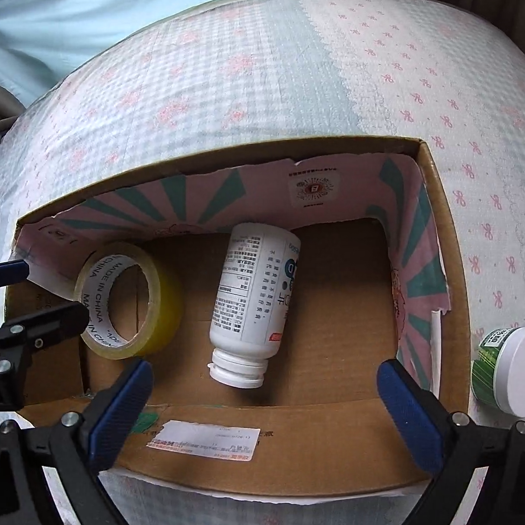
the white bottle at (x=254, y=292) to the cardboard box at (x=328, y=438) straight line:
9.8 cm.
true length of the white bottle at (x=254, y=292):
10.6 cm.
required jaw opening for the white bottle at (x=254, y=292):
4.6 cm.
